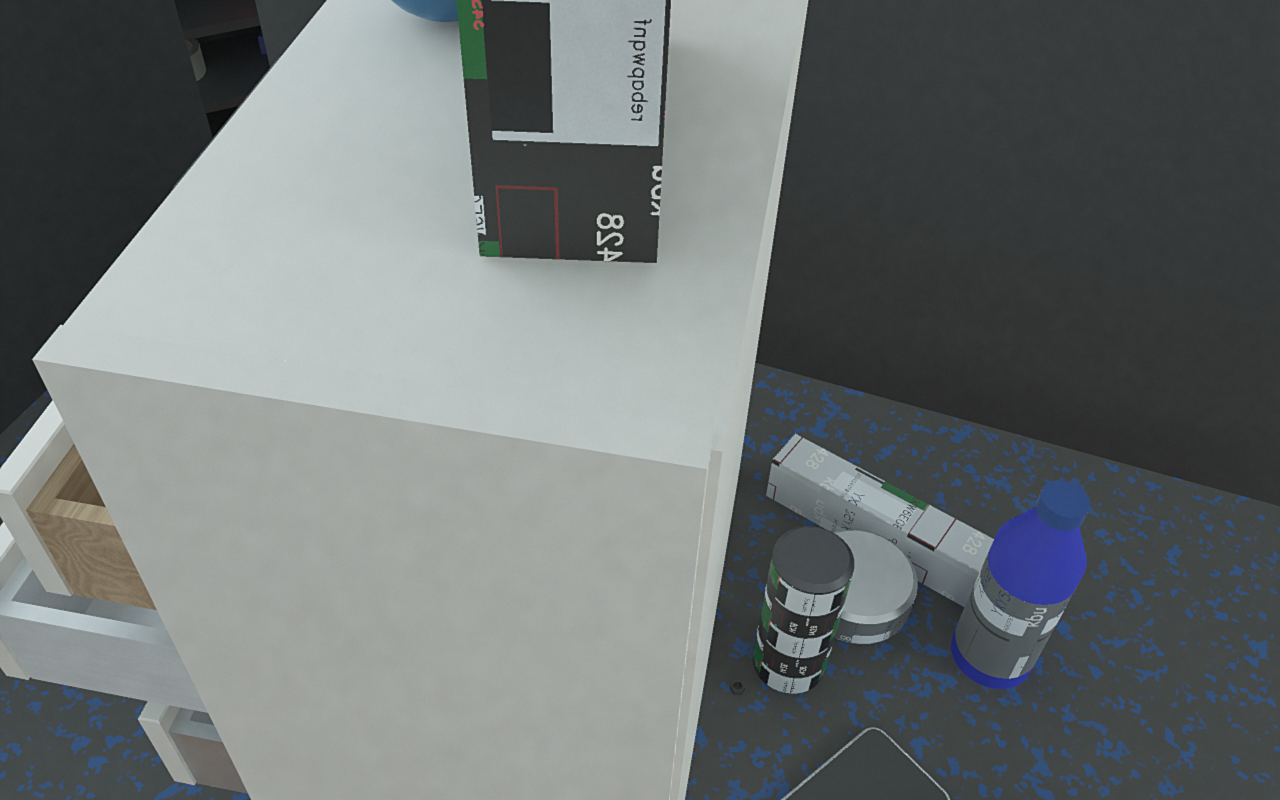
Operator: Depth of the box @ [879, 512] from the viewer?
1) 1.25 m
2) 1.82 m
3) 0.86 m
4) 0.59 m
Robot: 3
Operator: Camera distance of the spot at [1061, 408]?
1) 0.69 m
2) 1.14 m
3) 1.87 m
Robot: 2
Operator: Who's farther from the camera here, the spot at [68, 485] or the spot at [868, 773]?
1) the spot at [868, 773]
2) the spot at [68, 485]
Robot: 1
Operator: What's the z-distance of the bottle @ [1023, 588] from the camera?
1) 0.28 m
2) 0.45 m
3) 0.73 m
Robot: 3
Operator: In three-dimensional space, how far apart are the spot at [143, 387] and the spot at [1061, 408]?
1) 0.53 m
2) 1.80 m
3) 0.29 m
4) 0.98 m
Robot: 4
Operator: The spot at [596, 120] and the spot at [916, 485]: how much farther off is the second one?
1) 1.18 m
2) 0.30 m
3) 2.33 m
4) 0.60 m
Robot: 4
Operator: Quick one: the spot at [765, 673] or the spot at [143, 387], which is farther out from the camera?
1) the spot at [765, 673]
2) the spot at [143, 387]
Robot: 1
